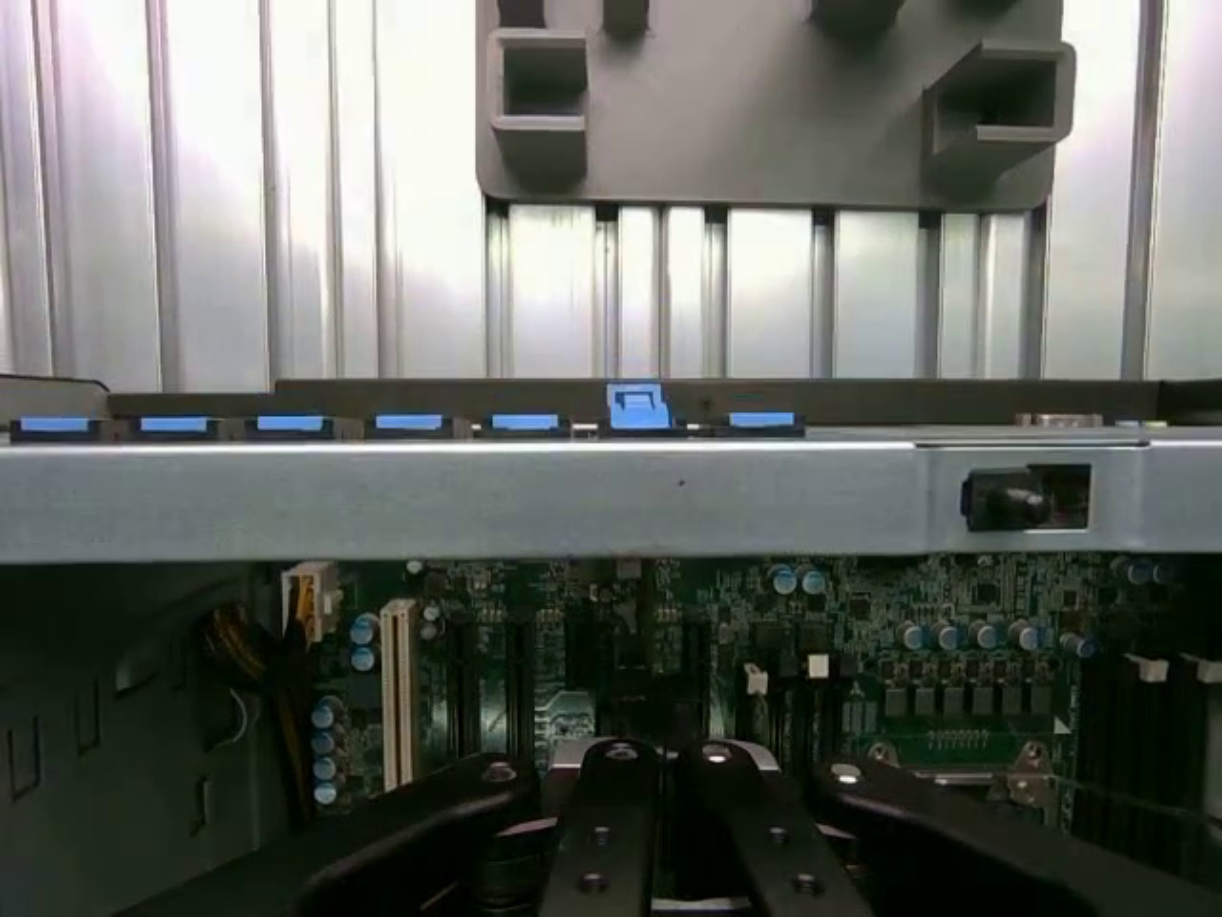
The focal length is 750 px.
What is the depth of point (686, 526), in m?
0.110
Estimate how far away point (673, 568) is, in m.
0.261
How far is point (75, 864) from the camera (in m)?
0.156
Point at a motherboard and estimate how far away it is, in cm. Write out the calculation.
Location: (936, 667)
Edges: (314, 689), (1079, 689)
Size in pixels = 1079 - 314 = 765 px
Actual size ≈ 27.3 cm
Distance = focal length * actual size / size in pixels = 750 * 27.3 / 765 = 26.8 cm
